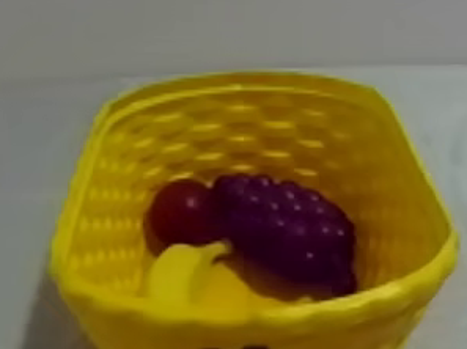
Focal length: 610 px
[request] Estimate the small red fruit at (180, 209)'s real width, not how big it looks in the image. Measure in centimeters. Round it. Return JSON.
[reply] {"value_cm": 4}
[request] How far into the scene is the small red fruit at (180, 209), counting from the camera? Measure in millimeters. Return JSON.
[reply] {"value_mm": 403}
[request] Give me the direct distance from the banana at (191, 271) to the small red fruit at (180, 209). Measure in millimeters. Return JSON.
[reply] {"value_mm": 52}
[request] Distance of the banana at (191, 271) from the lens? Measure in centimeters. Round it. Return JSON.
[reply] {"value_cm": 37}
